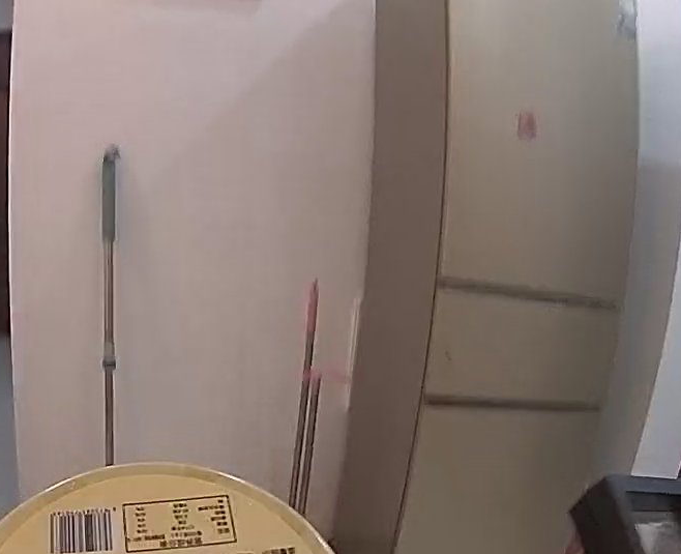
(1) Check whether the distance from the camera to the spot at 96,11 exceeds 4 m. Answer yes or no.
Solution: no
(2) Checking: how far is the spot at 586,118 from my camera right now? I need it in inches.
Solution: It's about 53.2 in away.
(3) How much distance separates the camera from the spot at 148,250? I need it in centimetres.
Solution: Its depth is about 157.9 cm.
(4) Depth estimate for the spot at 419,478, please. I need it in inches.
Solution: Around 53.8 in.
